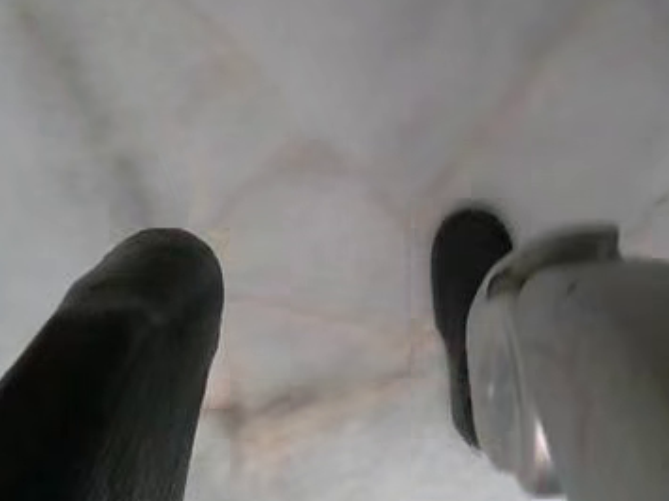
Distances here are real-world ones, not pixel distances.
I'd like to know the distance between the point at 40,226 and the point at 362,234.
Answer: approximately 25.5 centimetres
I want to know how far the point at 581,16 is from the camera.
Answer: approximately 55.5 centimetres
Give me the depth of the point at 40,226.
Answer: approximately 63.0 centimetres
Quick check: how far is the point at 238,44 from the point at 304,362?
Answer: approximately 25.2 centimetres
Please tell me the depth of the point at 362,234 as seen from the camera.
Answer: approximately 59.7 centimetres
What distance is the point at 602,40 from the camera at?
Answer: approximately 55.6 centimetres
